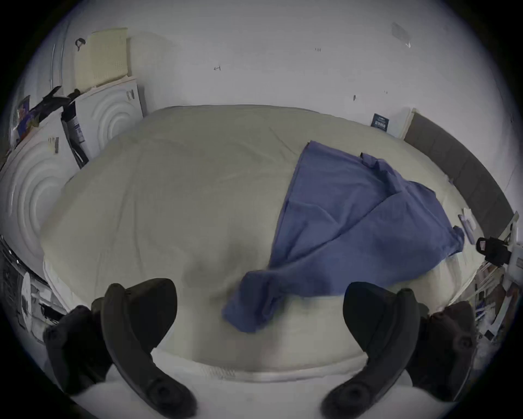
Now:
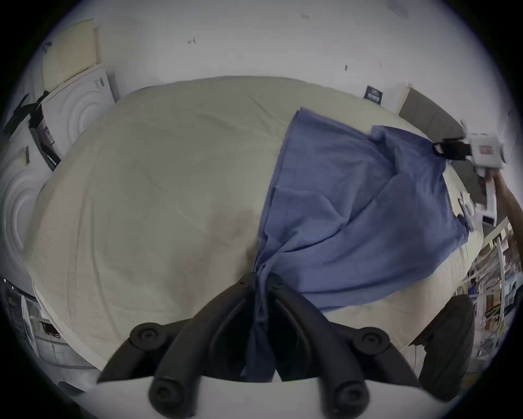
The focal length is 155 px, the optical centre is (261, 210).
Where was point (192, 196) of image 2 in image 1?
[225, 202]
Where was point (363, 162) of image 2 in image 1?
[360, 184]
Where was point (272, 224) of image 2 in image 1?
[285, 227]
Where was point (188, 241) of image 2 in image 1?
[222, 231]
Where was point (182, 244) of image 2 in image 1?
[218, 233]
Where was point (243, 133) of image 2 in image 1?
[264, 160]
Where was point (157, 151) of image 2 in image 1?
[194, 166]
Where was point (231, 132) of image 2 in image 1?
[254, 158]
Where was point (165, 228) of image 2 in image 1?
[204, 222]
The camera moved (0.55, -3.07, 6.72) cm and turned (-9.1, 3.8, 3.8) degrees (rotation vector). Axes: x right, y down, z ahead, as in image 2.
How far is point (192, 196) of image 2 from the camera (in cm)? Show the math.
Match in image 1: (225, 202)
Lens distortion: too large to triangulate
Depth ≈ 17.1 cm
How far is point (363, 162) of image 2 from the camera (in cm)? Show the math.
Match in image 1: (360, 184)
Lens distortion: too large to triangulate
Depth ≈ 23.2 cm
